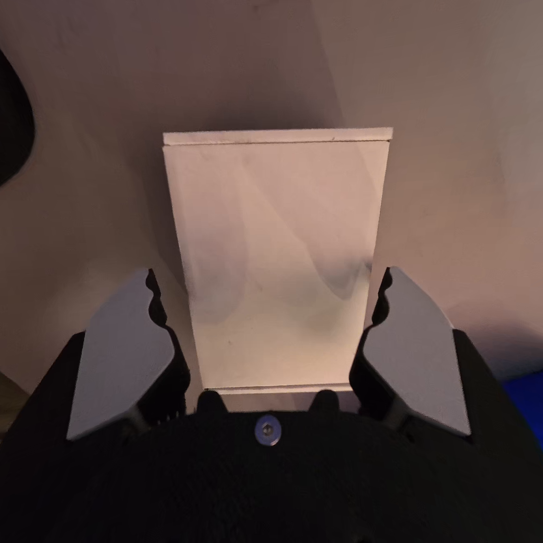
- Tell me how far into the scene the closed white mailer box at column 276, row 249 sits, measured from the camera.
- Looks like 4.7 in.
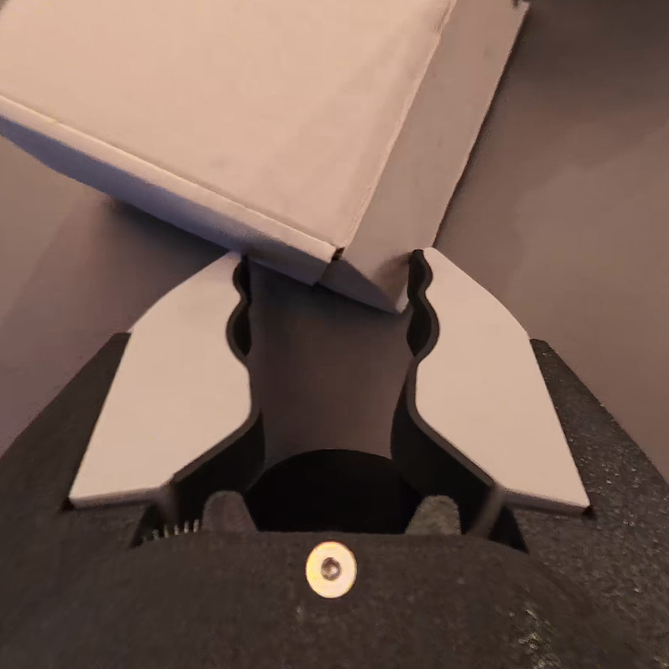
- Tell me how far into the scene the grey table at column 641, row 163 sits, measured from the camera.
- Looks like 6.2 in.
